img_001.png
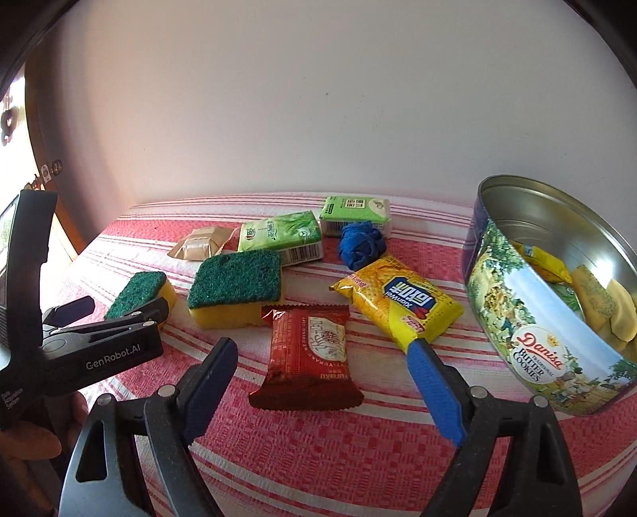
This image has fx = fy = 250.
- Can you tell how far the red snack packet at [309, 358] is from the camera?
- 0.118 m.
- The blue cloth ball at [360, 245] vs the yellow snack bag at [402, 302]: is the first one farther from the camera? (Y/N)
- Y.
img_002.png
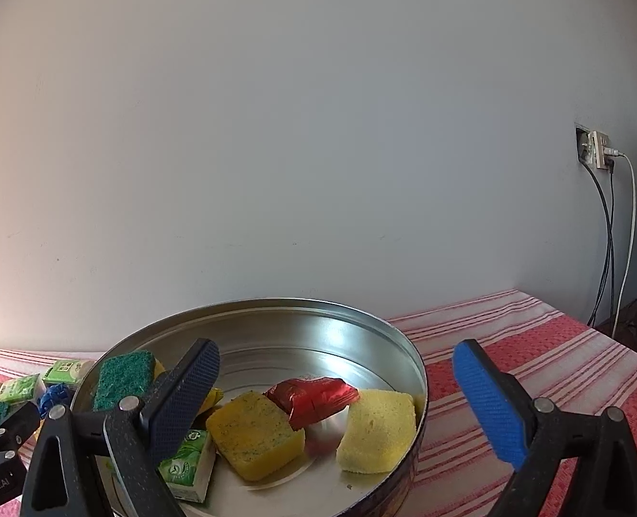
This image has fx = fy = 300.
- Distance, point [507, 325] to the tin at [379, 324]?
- 0.205 m.
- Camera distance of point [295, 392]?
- 0.208 m.
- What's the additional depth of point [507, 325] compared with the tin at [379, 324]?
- 0.063 m.
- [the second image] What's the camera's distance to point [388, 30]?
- 0.294 m.
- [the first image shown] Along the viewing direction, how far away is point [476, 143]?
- 0.233 m.
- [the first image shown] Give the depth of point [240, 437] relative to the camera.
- 0.113 m.
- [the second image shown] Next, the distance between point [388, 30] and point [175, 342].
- 0.459 m.
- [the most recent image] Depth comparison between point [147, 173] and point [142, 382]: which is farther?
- Point [147, 173].
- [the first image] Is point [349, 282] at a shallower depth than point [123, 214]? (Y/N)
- Y.
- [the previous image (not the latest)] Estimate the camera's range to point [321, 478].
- 0.094 m.
